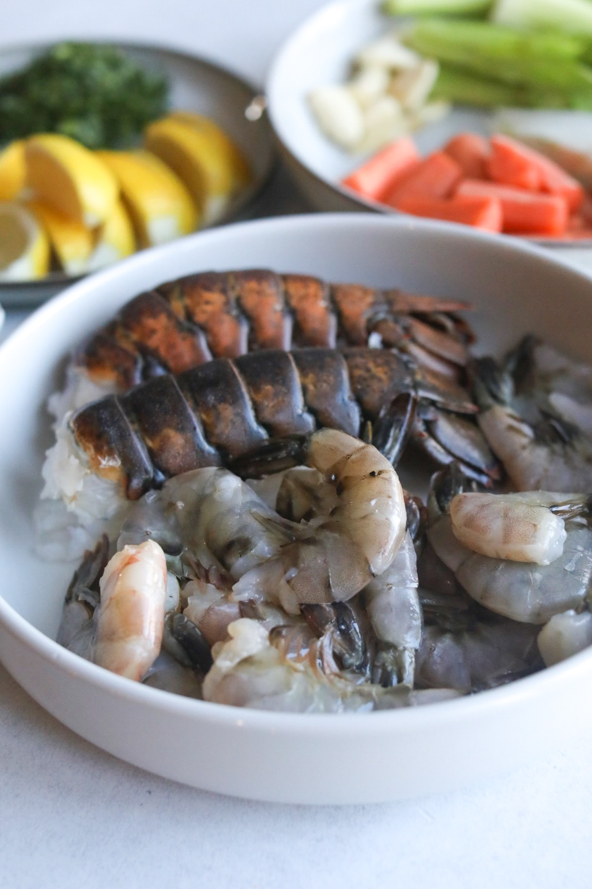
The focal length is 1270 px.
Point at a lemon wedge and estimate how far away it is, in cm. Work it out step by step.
Pixel: (199, 159)
Opposite edges: (163, 117), (232, 197)
Span in pixels = √((232 - 163)² + (197 - 117)²) = 106 px
Physical span ≈ 4.8 cm
Distance from the camera = focal length × physical span / span in pixels = 1270 × 4.8 / 106 = 57.5 cm
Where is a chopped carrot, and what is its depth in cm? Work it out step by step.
Pixel: (522, 207)
Opposite edges: (460, 185), (566, 224)
Span in pixels = √((566 - 460)² + (224 - 185)²) = 113 px
Physical span ≈ 5.0 cm
Distance from the camera = focal length × physical span / span in pixels = 1270 × 5.0 / 113 = 56.2 cm
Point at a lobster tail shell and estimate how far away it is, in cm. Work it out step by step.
Pixel: (264, 323)
Opposite edges: (78, 352), (467, 307)
Span in pixels = √((467 - 78)² + (352 - 307)²) = 392 px
Physical span ≈ 14.9 cm
Distance from the camera = focal length × physical span / span in pixels = 1270 × 14.9 / 392 = 48.3 cm
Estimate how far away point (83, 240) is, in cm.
54.4
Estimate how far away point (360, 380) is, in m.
0.457
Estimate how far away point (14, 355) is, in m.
0.463
